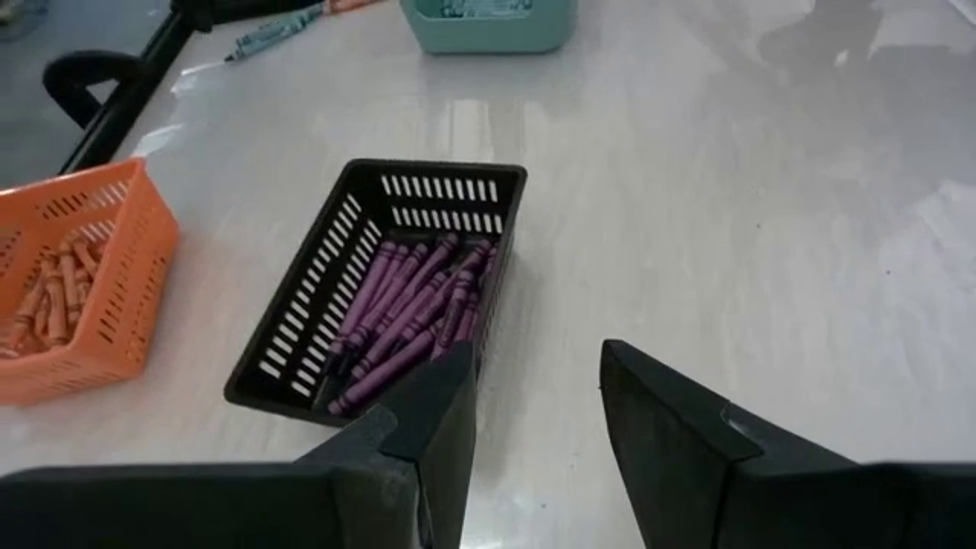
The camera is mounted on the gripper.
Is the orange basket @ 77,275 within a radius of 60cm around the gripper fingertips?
Yes
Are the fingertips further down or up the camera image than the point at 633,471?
Up
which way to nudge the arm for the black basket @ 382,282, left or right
Left
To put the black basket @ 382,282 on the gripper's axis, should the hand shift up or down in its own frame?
Down
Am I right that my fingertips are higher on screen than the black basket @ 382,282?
No
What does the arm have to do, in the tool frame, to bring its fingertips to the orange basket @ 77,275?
Left 29.9cm, down 5.8cm, forward 22.1cm
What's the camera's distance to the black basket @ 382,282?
~30.4cm
